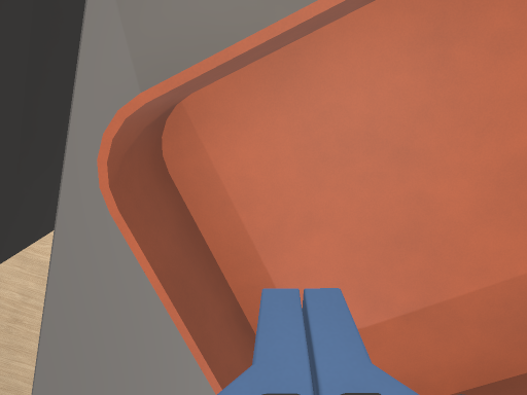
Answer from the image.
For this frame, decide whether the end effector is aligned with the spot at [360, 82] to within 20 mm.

nope

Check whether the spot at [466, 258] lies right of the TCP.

yep

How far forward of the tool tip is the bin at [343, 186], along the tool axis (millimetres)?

138 mm

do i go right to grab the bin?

yep

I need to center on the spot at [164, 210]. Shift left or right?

left

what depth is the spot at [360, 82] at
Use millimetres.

216 mm

